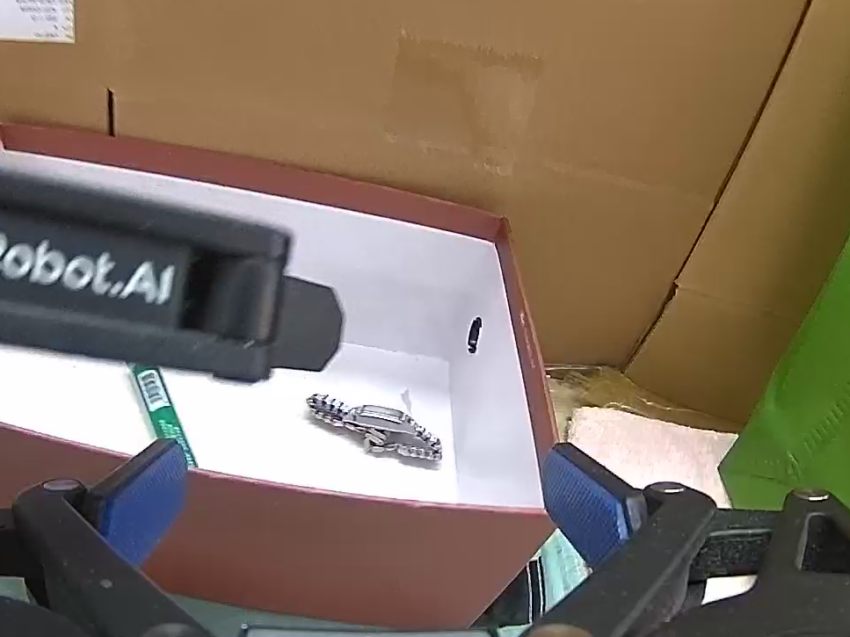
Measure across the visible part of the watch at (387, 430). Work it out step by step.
Physical span: about 6.8 cm
Endpoints: (310, 414), (439, 442)
Span in the image = sqrt((439 - 310)^2 + (442 - 414)^2) = 132 px
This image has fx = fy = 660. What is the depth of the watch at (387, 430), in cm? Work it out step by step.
Distance = focal length * physical span / span in the image = 660 * 6.8 / 132 = 34.0 cm
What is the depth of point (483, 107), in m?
0.30
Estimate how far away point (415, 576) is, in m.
0.22
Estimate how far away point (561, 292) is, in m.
0.37
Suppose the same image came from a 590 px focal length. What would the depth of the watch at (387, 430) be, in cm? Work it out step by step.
Distance = focal length * physical span / span in the image = 590 * 6.8 / 132 = 30.4 cm
